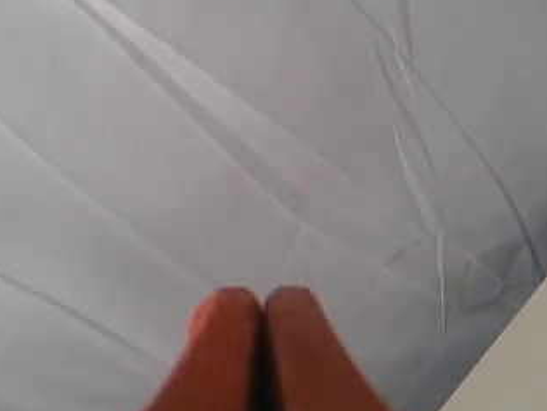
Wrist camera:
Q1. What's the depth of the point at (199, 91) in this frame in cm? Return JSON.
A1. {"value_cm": 75.0}

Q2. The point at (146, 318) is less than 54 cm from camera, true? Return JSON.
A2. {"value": false}

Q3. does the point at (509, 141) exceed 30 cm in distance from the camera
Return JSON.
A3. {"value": true}

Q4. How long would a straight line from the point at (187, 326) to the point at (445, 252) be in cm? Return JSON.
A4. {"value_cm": 24.6}

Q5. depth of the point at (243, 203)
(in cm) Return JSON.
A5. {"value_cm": 77.3}

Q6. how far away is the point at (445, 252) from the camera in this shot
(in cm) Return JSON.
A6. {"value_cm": 79.2}

